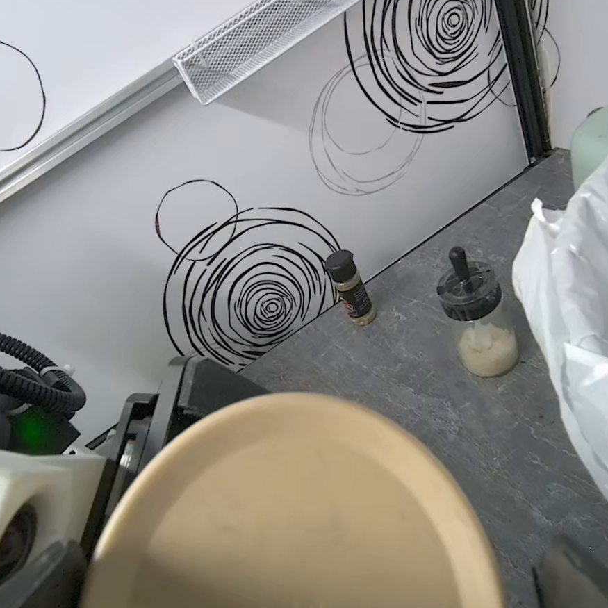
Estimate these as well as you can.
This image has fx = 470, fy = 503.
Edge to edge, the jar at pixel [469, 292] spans 0.053 meters.
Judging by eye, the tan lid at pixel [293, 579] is 0.088 meters from the camera.
